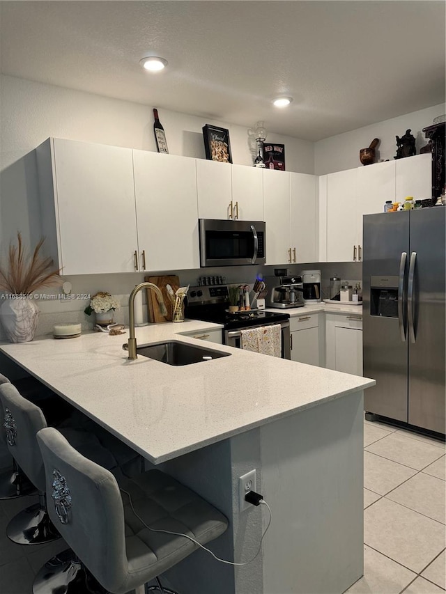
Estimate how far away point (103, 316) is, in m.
3.385
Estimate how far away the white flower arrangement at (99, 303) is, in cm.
335.2
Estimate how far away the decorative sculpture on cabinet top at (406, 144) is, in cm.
390.8
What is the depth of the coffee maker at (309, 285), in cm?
472.7
